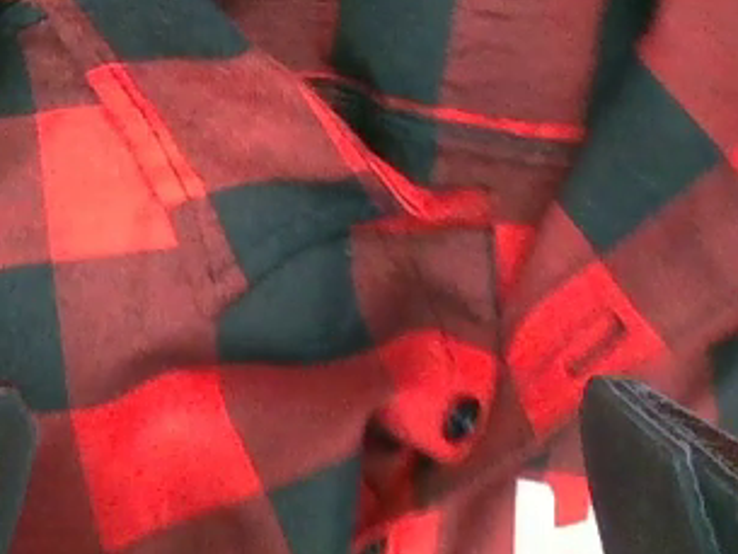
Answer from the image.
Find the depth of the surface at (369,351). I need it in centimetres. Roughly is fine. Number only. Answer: 23
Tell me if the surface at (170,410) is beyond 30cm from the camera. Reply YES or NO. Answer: NO
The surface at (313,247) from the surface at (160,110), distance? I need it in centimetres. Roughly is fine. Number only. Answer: 5
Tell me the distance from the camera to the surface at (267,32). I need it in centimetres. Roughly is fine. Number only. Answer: 26
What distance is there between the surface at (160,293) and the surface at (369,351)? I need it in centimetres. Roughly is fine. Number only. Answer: 5
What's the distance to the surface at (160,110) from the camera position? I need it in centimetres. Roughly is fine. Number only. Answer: 21
